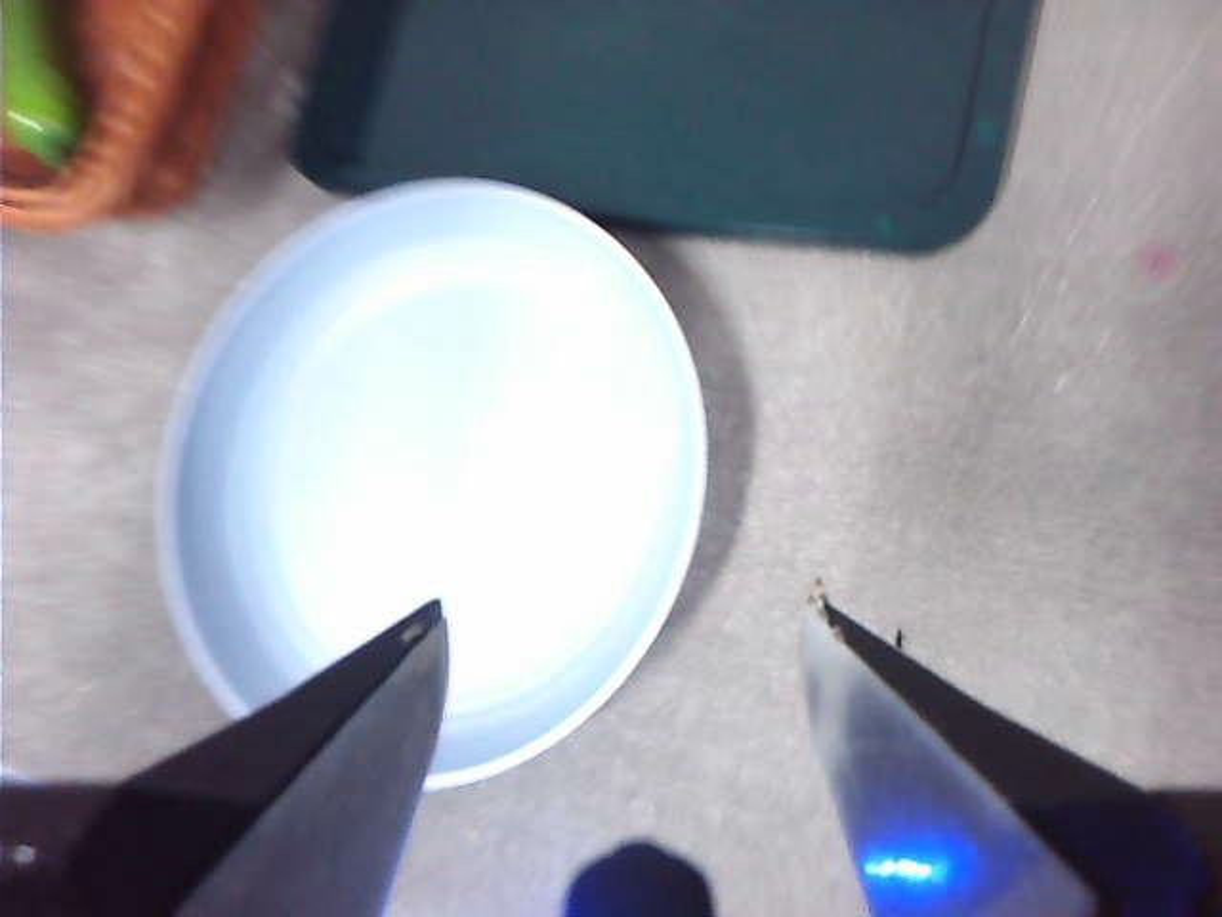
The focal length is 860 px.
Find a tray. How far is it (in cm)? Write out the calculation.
Pixel: (671, 106)
Edges: (296, 127), (1014, 127)
Apparent size = 1014 − 296 = 718 px
Actual size ≈ 26.6 cm
Depth = focal length × actual size ÷ apparent size = 860 × 26.6 ÷ 718 = 31.9 cm
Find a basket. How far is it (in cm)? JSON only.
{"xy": [134, 98], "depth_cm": 29.2}
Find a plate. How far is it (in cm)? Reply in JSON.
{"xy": [430, 459], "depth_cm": 31.0}
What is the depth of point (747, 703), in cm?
26.4
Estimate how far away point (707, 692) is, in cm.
26.9
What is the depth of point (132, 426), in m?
0.355
